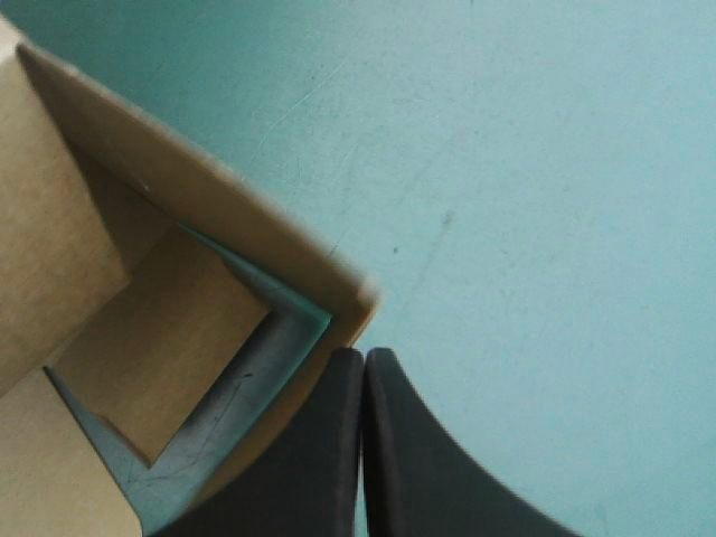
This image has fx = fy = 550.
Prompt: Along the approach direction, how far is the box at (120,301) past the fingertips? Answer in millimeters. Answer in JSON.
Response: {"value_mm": 157}

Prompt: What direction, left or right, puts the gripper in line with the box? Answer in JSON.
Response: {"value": "left"}

